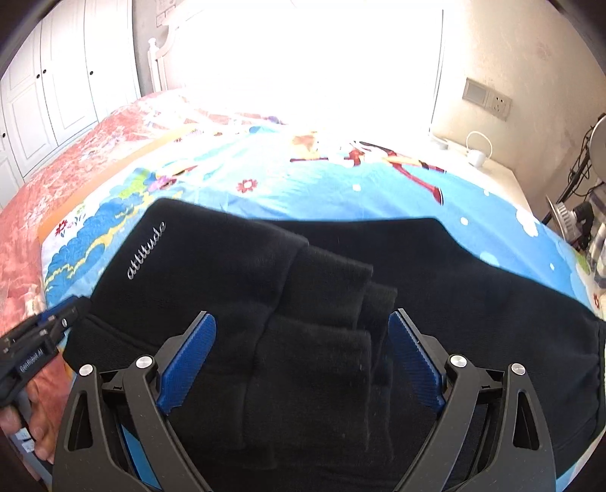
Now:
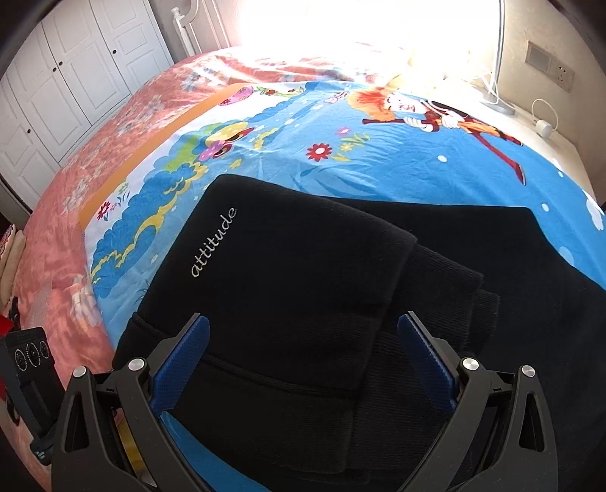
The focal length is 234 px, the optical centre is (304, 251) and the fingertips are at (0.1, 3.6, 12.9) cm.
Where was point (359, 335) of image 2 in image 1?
[254, 320]
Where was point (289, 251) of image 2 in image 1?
[202, 255]
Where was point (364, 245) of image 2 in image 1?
[261, 247]
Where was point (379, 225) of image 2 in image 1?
[275, 231]
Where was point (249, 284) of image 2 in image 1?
[169, 282]
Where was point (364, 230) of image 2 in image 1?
[262, 237]
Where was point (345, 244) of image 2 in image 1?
[246, 248]
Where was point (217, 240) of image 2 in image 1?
[149, 248]
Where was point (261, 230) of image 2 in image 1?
[182, 240]
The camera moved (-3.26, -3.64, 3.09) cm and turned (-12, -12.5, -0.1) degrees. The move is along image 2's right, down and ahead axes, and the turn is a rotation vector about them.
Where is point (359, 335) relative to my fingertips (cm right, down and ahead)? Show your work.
In image 1: (254, 320)
Lens distortion: small
Without the rotation = (254, 320) rotated by (12, 12.5, 0.1) degrees = (307, 268)
Disparity in y = 268 - 335 = -67 px
Pixels from centre = 268 - 251 = 17 px
Depth = (focal length × move down - pixels from centre × move ahead) / disparity = (234 × (-3.64) - 17 × 3.09) / (-67) = (-851.76 - 52.53) / (-67) = -904.29 / (-67) = 13.5 cm
Right of the camera ≈ 3.4 cm
Down from the camera ≈ 5.2 cm
From the fingertips = (right, down, depth) - fingertips = (3.4, 5.2, 13.5) - (0.1, 3.6, 12.9) = (3.3, 1.6, 0.6) cm
Would the fingertips close on that exact spot? maybe
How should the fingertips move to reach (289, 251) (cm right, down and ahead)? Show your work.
In image 1: (202, 255)
Lens distortion: small
Without the rotation = (202, 255) rotated by (12, 12.5, 0.1) degrees = (257, 207)
Disparity in y = 207 - 251 = -44 px
Pixels from centre = 207 - 251 = -44 px
Depth = (focal length × move down - pixels from centre × move ahead) / disparity = (234 × (-3.64) - (-44) × 3.09) / (-44) = (-851.76 - (-135.96)) / (-44) = -715.8 / (-44) = 16.3 cm
Right of the camera = (x - centre x) × depth / focal length = (289 - 304) × 16.3 / 234 = -1.0 cm
Down from the camera = (y - centre y) × depth / focal length = (251 - 251) × 16.3 / 234 = 0.0 cm
From the fingertips = (right, down, depth) - fingertips = (-1.0, 0.0, 16.3) - (0.1, 3.6, 12.9) = (-1.1, -3.6, 3.4) cm
Would the fingertips close on that exact spot? no
